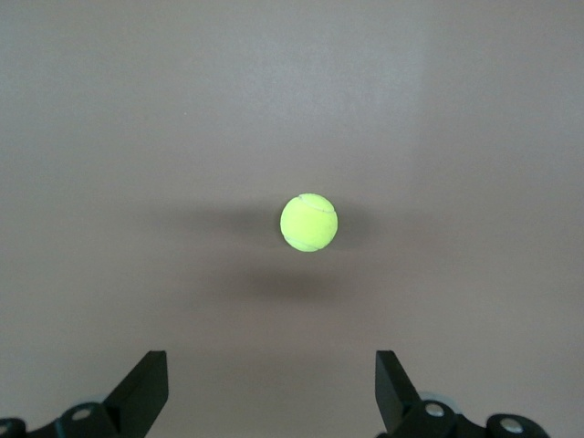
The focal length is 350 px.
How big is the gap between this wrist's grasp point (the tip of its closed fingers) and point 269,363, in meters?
0.342

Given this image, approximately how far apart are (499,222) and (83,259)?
0.528m

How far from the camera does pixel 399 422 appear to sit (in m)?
0.114

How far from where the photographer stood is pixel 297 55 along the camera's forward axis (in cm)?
39.6

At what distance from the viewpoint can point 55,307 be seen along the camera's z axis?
1.517ft

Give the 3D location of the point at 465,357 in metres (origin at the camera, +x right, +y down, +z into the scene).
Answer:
(0.233, 0.183, 0.477)

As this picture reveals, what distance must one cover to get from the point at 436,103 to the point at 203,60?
0.889ft

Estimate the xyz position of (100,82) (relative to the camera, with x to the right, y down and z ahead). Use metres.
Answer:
(-0.223, -0.161, 0.402)

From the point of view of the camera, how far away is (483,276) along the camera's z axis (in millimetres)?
454

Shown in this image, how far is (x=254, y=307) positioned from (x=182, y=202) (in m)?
0.162

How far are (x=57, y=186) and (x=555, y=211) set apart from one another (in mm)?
614

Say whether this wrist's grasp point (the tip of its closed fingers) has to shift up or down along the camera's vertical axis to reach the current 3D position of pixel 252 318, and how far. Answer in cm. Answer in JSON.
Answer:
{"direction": "down", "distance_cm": 6.3}

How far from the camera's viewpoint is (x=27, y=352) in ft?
1.562

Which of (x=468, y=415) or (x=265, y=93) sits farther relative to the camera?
(x=468, y=415)

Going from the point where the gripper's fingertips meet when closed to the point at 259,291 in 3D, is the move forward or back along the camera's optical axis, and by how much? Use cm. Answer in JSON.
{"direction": "forward", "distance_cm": 29.4}

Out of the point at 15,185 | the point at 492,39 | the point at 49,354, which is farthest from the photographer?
the point at 49,354

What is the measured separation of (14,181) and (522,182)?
61.9 centimetres

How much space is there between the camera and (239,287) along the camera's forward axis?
457 mm

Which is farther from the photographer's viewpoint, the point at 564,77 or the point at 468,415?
the point at 468,415

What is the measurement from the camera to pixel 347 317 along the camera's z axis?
46.6cm

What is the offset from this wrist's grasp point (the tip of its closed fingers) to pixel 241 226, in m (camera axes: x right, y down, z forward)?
(-0.056, -0.058, 0.276)

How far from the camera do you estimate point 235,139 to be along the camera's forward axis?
41.8 centimetres

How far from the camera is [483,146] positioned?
41.9 centimetres

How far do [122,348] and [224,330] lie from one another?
14.2 cm

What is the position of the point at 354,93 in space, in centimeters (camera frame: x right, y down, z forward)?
(6.9, -14.9, 40.6)

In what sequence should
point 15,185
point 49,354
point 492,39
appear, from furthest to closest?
point 49,354 → point 15,185 → point 492,39

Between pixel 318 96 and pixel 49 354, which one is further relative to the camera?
pixel 49 354
